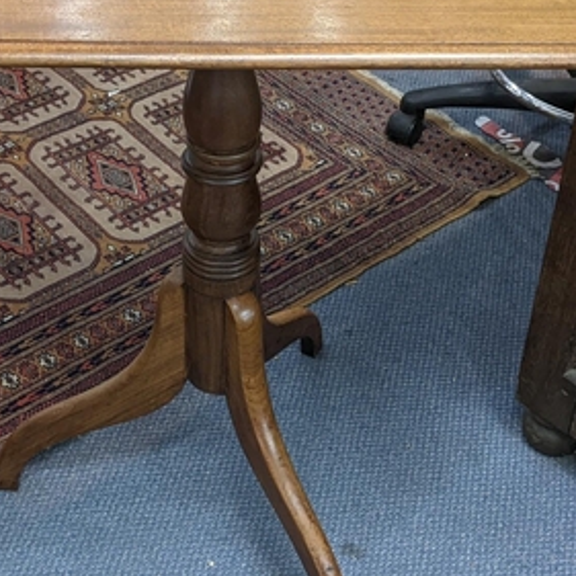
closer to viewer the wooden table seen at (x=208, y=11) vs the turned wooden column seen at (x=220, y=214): The wooden table
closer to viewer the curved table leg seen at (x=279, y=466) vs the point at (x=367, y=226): The curved table leg seen at (x=279, y=466)
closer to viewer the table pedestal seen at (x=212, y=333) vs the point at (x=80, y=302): The table pedestal seen at (x=212, y=333)
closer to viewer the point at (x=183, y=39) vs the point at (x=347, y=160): The point at (x=183, y=39)
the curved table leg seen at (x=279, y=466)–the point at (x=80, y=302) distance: 0.46 m
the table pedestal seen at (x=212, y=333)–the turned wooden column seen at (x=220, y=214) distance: 0.14 m
